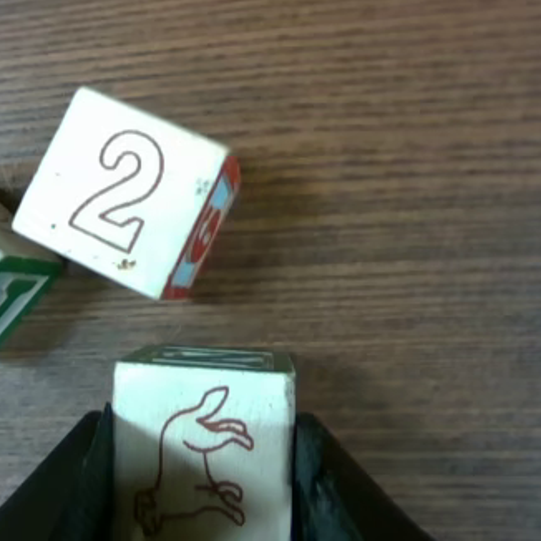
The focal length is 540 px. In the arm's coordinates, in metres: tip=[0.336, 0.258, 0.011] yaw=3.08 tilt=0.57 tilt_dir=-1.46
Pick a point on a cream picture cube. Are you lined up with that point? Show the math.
Cream picture cube: at (204, 399)
Spot straight below the gripper: (201, 438)
Gap right in the image ≈ 0.002 m
Gap up in the image ≈ 0.008 m
Image right, in the arm's axes = (cos(yaw), sin(yaw)) = (cos(3.08), sin(3.08)) = (-0.998, 0.062)
Image up, in the arm's axes = (-sin(yaw), cos(yaw)) = (-0.062, -0.998)
Move = gap right × image right + gap up × image up = 0.002 × (-0.998, 0.062) + 0.008 × (-0.062, -0.998) = (-0.002, -0.008) m
Goal = tip + move = (0.336, 0.258) + (-0.002, -0.008) = (0.334, 0.250) m
Distance to move = √((-0.002)² + (-0.008)²) = 0.008 m
Lined up (within 0.02 m)? 0.008 < 0.02, so yes
